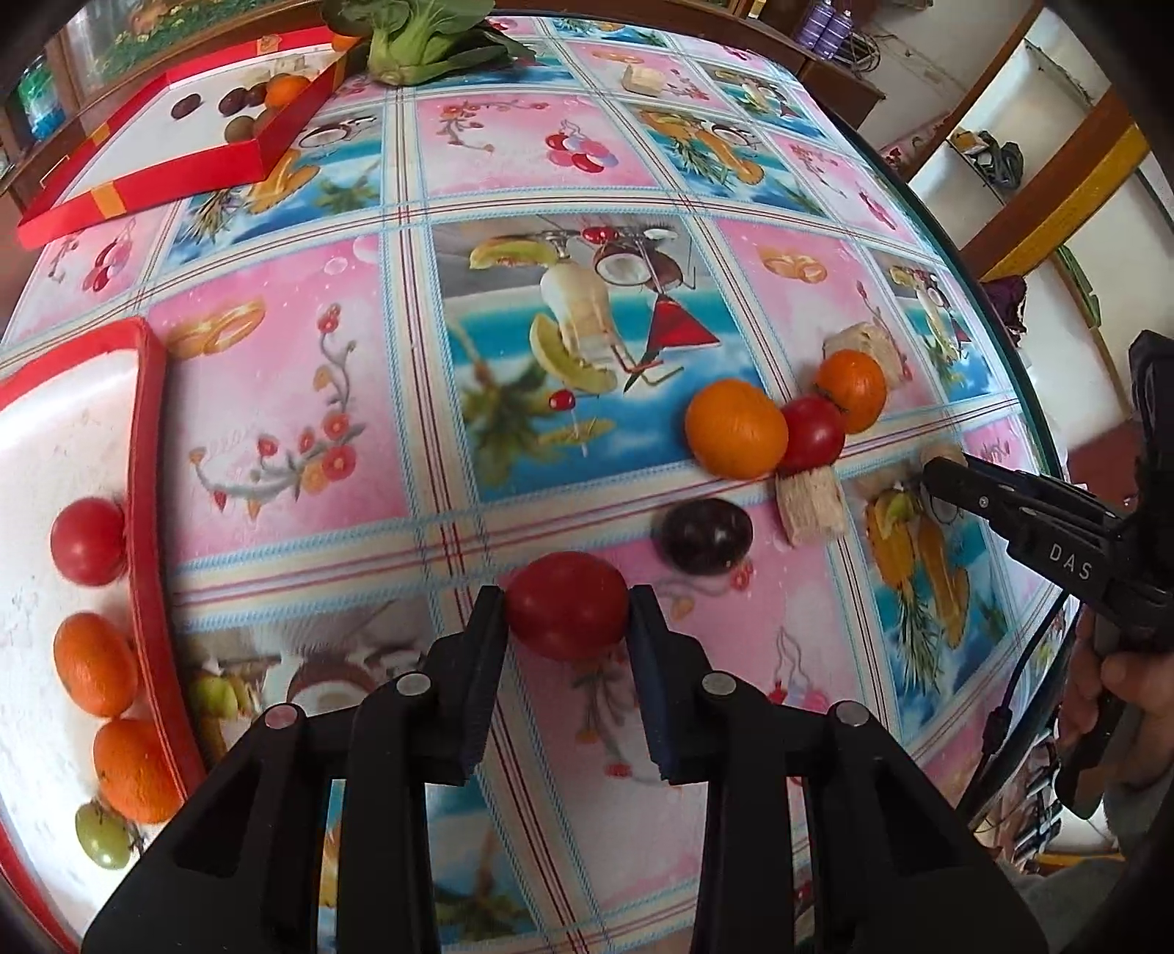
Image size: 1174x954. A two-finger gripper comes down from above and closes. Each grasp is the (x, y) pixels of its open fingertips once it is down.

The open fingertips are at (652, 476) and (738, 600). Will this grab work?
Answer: Yes

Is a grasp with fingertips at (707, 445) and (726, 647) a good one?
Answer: No

